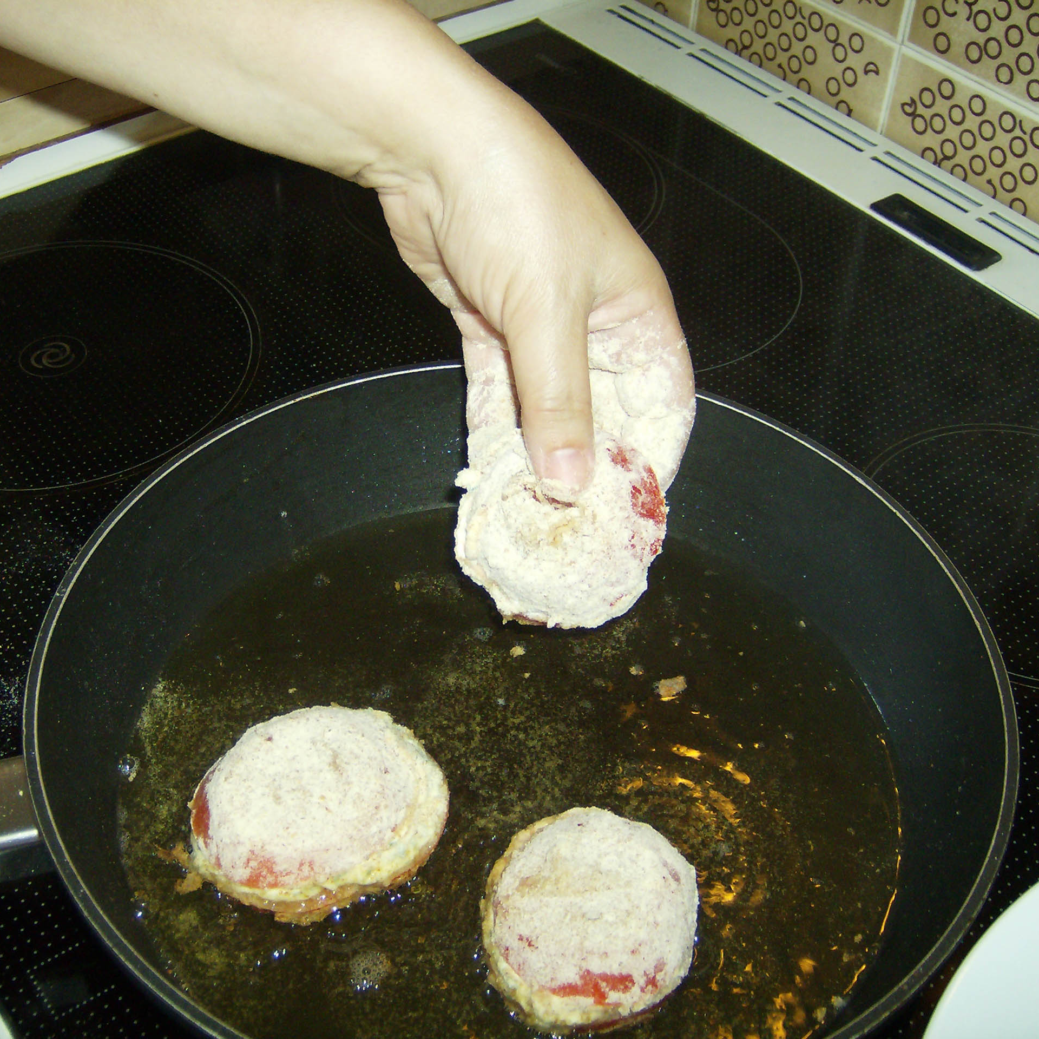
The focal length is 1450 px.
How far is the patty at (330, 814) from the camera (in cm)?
45.4
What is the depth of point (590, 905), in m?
0.411
